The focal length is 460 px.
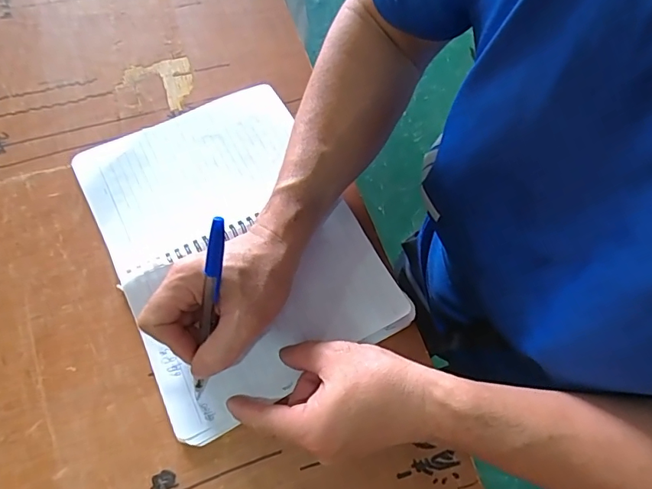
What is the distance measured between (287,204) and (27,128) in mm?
291

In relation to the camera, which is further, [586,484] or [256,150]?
[256,150]

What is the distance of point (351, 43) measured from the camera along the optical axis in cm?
36.3

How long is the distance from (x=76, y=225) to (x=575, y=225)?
0.393 meters

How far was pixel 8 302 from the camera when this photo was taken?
37.4 cm

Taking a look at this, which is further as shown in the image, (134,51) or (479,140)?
(134,51)

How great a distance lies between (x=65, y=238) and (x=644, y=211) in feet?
1.387

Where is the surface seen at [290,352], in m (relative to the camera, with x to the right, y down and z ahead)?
(-0.027, 0.084, 0.355)

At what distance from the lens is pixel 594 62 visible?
8.04 inches

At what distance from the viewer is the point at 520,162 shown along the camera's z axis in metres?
0.268

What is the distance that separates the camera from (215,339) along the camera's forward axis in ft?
1.024

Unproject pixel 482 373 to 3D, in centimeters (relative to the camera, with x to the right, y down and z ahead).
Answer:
(13.4, 11.0, 38.9)

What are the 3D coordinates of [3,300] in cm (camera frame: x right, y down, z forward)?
(-26.6, 4.6, 37.5)

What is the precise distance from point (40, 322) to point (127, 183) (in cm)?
13.9

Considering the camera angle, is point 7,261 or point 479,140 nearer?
point 479,140

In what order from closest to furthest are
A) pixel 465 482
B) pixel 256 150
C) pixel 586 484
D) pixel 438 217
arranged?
pixel 586 484
pixel 465 482
pixel 438 217
pixel 256 150

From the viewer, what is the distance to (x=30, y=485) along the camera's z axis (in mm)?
324

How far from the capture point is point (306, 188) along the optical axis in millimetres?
352

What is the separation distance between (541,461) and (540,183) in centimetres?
16.5

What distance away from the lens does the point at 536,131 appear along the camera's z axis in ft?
0.813

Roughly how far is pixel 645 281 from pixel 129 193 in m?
0.393

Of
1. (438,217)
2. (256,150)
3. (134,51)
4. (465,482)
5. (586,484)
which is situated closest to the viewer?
(586,484)

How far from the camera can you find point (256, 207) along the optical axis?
417 millimetres
